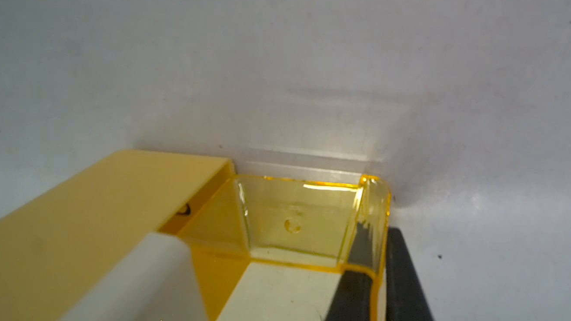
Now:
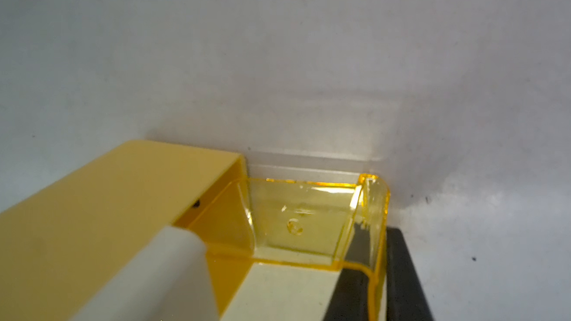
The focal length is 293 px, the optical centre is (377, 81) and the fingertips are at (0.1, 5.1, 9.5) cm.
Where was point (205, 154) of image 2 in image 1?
[193, 161]
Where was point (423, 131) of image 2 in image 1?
[412, 133]
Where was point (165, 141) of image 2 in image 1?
[154, 149]
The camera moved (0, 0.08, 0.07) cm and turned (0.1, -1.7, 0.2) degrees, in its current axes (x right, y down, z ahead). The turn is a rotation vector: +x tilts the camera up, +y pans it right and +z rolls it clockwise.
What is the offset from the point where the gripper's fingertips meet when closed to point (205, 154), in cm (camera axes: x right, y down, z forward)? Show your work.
Match in image 1: (193, 161)
Lens distortion: small
Without the rotation = (193, 161) rotated by (-0.1, 1.7, -0.2) degrees = (205, 161)
Parallax in y = 161 - 154 = 7 px, too small to triangulate
Depth: about 10.6 cm
Right of the camera = (x - centre x) * depth / focal length = (205 - 377) * 10.6 / 293 = -6.2 cm
Down from the camera = (y - centre y) * depth / focal length = (154 - 81) * 10.6 / 293 = 2.6 cm
From the fingertips = (right, down, depth) - fingertips = (-6.2, 2.6, 10.6) - (0.1, 5.1, 9.5) = (-6.3, -2.5, 1.1) cm
Between the fingers? no
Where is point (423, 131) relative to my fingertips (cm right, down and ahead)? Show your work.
Match in image 1: (412, 133)
Lens distortion: small
Without the rotation = (412, 133) rotated by (-0.1, 1.7, -0.2) degrees = (421, 134)
Parallax in y = 134 - 131 = 3 px, too small to triangulate
Depth: about 9.4 cm
Right of the camera = (x - centre x) * depth / focal length = (423 - 377) * 9.4 / 293 = 1.5 cm
Down from the camera = (y - centre y) * depth / focal length = (131 - 81) * 9.4 / 293 = 1.6 cm
From the fingertips = (right, down, depth) - fingertips = (1.5, 1.6, 9.4) - (0.1, 5.1, 9.5) = (1.4, -3.5, -0.1) cm
Between the fingers? no
